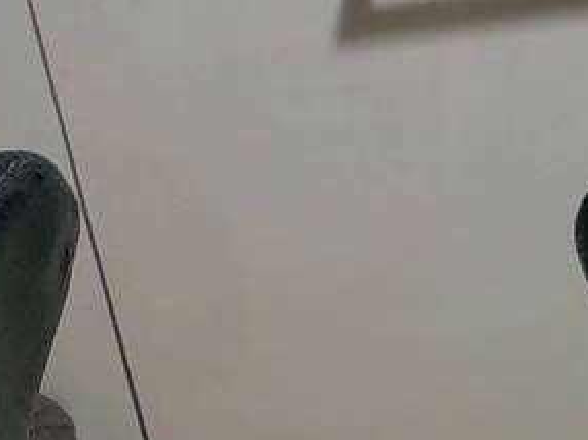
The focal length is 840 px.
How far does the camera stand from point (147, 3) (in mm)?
442

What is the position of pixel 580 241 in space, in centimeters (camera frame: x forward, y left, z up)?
(10.6, -3.6, -0.3)

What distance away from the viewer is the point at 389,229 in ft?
1.758

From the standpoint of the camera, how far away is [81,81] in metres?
0.464

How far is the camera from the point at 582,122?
50.3cm

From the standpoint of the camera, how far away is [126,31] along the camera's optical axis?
1.477 feet

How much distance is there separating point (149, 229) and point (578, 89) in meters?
0.273

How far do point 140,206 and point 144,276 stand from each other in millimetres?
53

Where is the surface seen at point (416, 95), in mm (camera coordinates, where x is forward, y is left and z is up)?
(484, -71, 73)

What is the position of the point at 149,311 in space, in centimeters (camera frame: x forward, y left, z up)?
(55.6, 9.6, -6.0)

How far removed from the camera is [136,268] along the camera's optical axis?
535 mm

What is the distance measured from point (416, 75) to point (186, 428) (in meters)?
0.313

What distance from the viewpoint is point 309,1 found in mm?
448

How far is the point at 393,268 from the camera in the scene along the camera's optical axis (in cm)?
55.3

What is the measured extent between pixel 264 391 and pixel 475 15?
304 mm

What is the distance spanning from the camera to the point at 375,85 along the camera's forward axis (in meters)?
0.479

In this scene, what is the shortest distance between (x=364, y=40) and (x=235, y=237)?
5.94 inches

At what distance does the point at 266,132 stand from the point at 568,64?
0.590 feet
